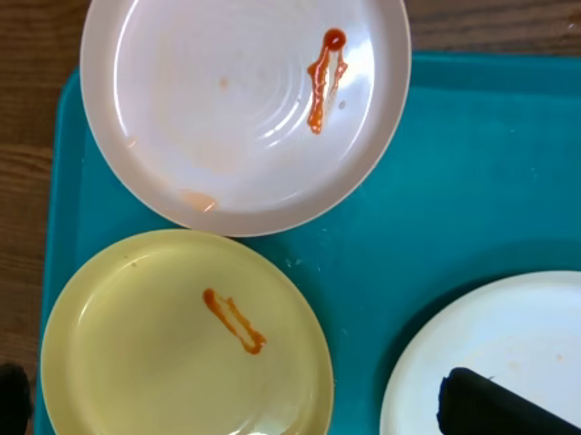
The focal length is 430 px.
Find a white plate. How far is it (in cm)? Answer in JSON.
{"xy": [197, 83], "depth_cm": 26.2}
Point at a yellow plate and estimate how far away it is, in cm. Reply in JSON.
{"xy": [188, 391], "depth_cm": 27.9}
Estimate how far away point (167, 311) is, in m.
0.28
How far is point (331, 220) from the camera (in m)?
0.26
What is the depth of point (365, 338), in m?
0.26
